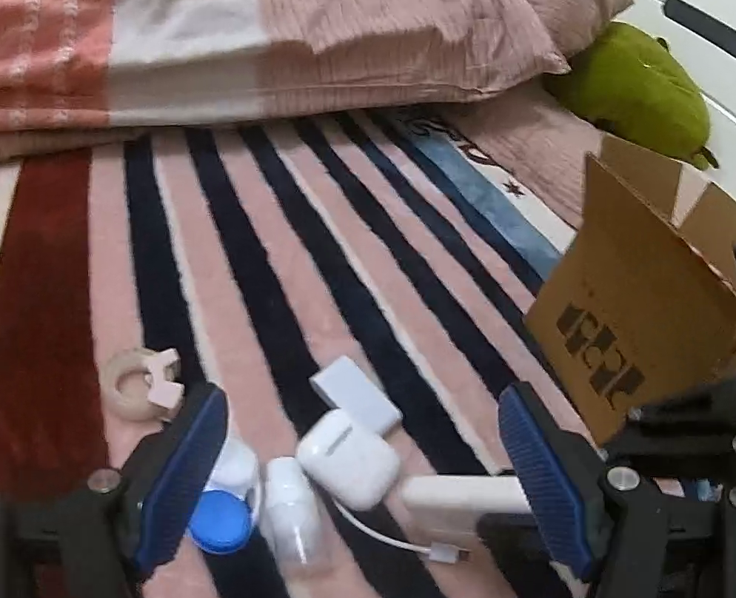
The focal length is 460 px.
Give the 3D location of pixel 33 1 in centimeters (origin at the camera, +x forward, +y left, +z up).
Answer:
(26.0, 30.7, 26.5)

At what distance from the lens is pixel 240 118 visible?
1.412 ft

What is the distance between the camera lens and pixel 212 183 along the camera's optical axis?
1.272 ft

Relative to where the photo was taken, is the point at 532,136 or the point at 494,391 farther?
the point at 532,136

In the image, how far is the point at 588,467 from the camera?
83 mm

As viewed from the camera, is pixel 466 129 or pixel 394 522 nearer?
pixel 394 522

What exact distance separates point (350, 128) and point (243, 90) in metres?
0.181

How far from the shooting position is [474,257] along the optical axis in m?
0.422

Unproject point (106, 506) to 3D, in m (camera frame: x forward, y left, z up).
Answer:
(0.067, 0.048, -0.039)

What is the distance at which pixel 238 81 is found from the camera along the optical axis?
40.6 cm

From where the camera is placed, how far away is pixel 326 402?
0.858 ft

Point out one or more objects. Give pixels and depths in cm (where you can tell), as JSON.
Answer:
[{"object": "open cardboard box", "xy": [640, 306], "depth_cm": 25.5}, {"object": "beige ring toy", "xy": [141, 377]}, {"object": "white earbud case", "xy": [347, 455], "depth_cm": 22.1}, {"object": "small white box", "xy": [355, 393], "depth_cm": 26.0}, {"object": "clear bottle", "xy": [291, 511]}, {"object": "green plush", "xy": [640, 92], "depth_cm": 60.4}]

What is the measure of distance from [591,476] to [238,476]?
0.167m

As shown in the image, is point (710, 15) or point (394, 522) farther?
point (710, 15)

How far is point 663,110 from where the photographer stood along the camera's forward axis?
0.594 m

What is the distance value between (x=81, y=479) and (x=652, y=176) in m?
0.448

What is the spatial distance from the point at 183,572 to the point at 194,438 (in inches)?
4.79

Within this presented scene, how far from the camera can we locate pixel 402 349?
31.0 centimetres
